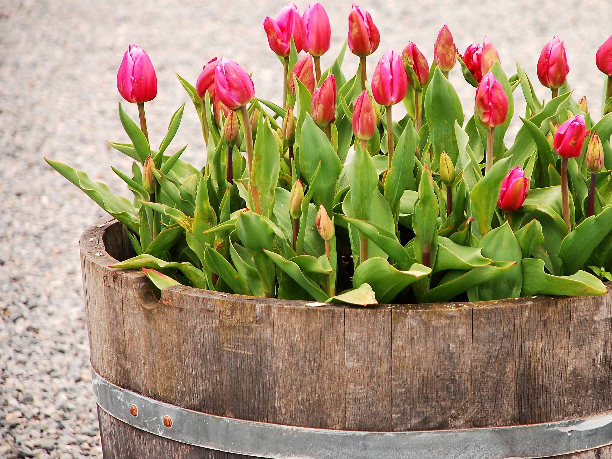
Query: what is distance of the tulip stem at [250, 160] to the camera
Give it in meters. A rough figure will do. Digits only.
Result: 1.2
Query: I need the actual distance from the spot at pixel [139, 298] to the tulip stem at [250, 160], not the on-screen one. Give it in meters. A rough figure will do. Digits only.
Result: 0.2
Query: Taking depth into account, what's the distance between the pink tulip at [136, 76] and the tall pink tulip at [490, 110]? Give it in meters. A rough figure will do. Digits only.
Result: 0.4
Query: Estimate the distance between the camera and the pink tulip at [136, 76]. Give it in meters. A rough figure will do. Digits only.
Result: 1.3
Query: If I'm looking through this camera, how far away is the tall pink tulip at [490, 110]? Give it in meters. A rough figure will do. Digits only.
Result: 1.2
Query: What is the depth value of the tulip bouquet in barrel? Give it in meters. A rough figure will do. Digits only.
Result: 1.2
